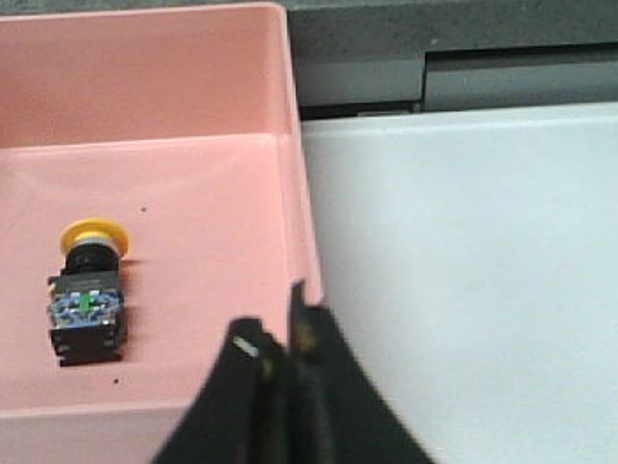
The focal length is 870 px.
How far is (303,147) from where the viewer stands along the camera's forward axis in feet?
2.00

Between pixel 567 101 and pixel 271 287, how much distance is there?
290 millimetres

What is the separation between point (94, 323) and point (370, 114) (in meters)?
0.29

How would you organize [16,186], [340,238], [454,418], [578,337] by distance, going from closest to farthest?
[454,418]
[578,337]
[340,238]
[16,186]

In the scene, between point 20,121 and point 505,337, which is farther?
point 20,121

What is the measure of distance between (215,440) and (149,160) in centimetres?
52.7

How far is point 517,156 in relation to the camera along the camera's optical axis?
598mm

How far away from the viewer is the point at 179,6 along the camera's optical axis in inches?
22.98

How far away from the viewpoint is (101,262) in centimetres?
47.9

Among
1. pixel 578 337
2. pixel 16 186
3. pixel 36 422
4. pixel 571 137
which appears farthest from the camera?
pixel 571 137

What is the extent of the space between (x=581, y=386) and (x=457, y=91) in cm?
26.0

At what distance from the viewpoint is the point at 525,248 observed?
532 millimetres

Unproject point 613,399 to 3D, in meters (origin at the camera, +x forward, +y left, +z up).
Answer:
(0.453, -0.150, -0.081)

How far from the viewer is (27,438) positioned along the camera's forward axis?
32.7cm

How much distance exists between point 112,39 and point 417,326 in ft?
0.88

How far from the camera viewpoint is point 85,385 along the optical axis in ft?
1.49

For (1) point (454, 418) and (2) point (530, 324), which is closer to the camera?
(1) point (454, 418)

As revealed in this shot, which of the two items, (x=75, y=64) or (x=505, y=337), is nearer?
(x=505, y=337)

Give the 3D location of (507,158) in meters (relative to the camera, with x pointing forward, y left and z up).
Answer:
(0.598, -0.135, 0.050)

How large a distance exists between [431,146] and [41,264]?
272 millimetres

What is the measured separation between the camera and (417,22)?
0.59m

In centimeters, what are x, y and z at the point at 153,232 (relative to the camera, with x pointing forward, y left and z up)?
(54.2, 9.7, -0.1)

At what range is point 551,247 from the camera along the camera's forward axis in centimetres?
53.4
